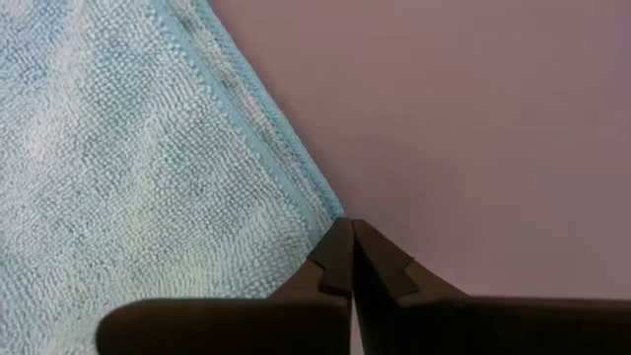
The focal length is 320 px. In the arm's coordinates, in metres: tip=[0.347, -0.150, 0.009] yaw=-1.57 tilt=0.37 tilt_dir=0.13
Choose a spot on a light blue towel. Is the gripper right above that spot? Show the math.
Light blue towel: at (170, 201)
Going straight down, the gripper lands at: (346, 228)
Error right in the picture: about -0.066 m
Error up in the picture: about 0.010 m
Picture right, in the arm's axes = (cos(yaw), sin(yaw)) = (cos(-1.57), sin(-1.57)) = (0.001, -1.000)
Picture up, in the arm's axes = (-sin(yaw), cos(yaw)) = (1.000, 0.001)
Move = error right * picture right + error up * picture up = -0.066 * (0.001, -1.000) + 0.010 * (1.000, 0.001) = (0.010, 0.066) m
Goal = tip + move = (0.347, -0.150) + (0.010, 0.066) = (0.357, -0.084) m
Length of the move = sqrt(0.010^2 + 0.066^2) = 0.067 m
Lined up (within 0.02 m)? 0.067 >= 0.02, so no
